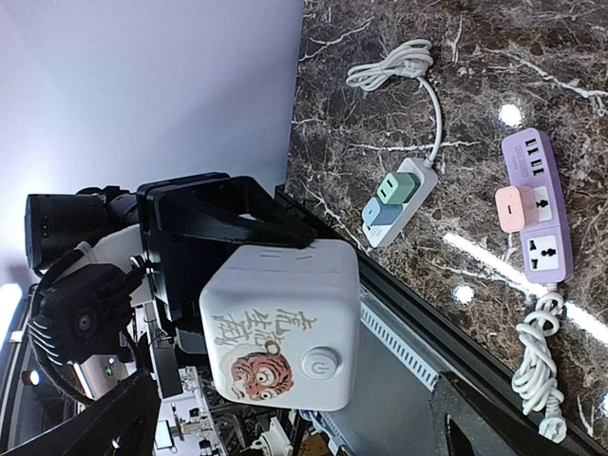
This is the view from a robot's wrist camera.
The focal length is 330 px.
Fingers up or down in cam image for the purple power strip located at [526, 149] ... up
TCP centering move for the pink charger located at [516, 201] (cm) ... right: 20.3 / up: 0.1
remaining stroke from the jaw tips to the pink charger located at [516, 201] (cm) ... 17.7
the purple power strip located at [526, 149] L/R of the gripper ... right
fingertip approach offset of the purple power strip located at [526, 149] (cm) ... 21.7
